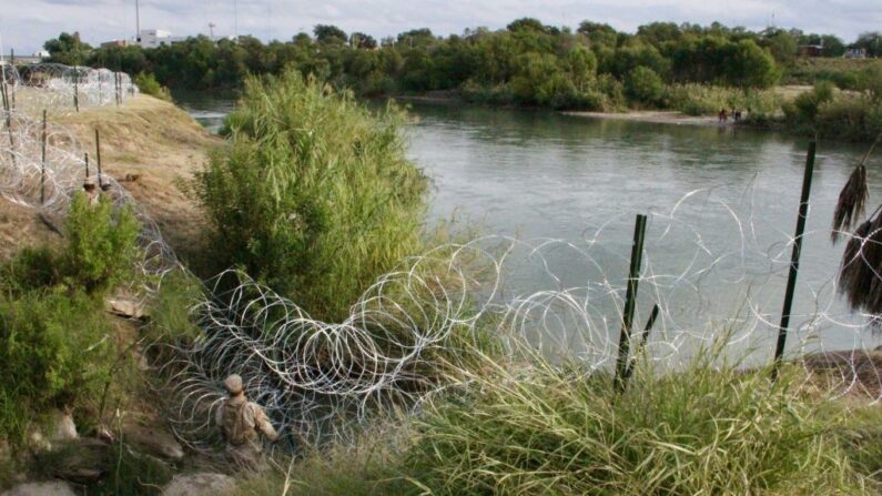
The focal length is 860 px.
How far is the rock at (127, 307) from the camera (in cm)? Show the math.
Endpoints: (106, 304), (146, 313)
True size ≈ 35.0 cm
Size in pixels = √((146 - 106)² + (313 - 304)²) = 41 px
Depth = focal length · true size / size in pixels = 860 · 35.0 / 41 = 734.1 cm
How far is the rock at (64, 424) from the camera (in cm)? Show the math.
Endpoints: (66, 411), (66, 441)
True size ≈ 19.2 cm
Size in pixels = 441 - 411 = 30 px
Depth = focal length · true size / size in pixels = 860 · 19.2 / 30 = 550.4 cm
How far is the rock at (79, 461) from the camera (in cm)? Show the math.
Endpoints: (54, 461), (111, 460)
True size ≈ 35.4 cm
Size in pixels = √((111 - 54)² + (461 - 460)²) = 57 px
Depth = focal length · true size / size in pixels = 860 · 35.4 / 57 = 534.1 cm
